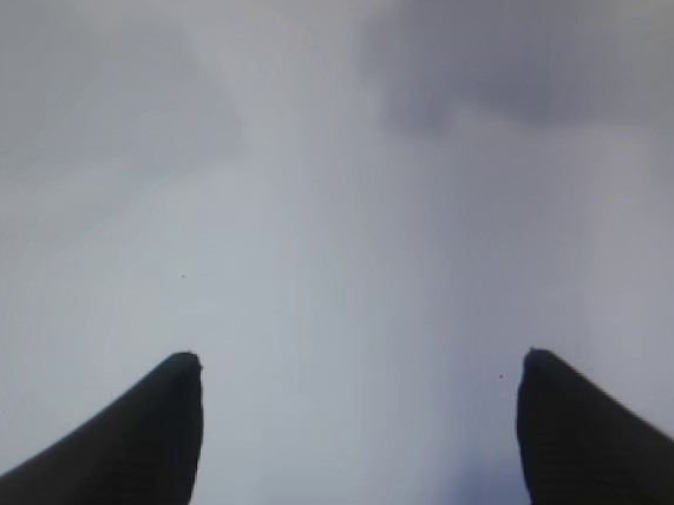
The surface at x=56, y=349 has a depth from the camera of twenty-seven centimetres.
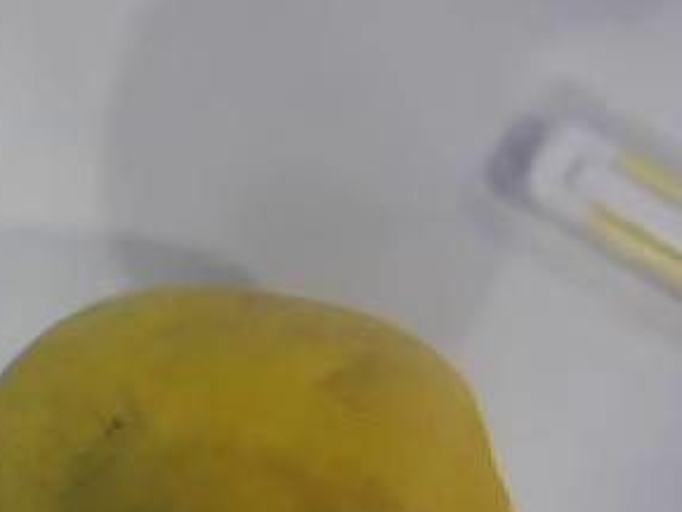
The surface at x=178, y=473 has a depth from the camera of twelve centimetres.
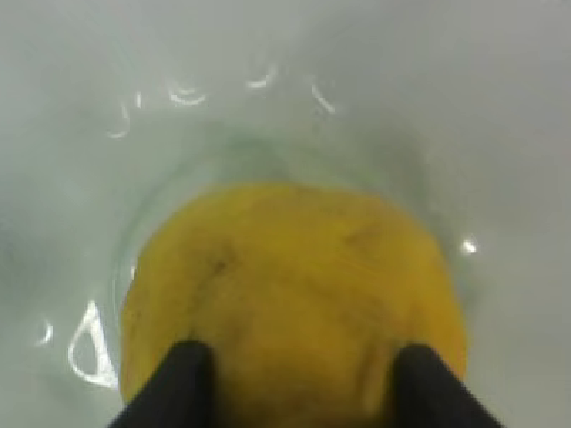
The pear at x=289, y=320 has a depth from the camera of eleven centimetres.
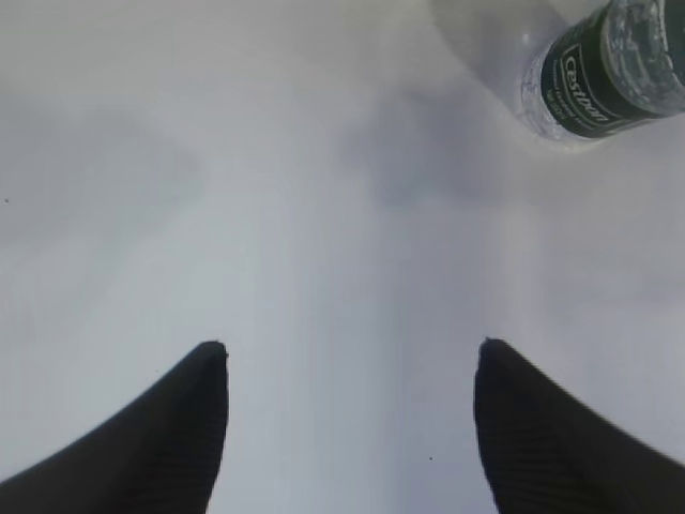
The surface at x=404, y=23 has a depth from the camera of twenty-nine centimetres.
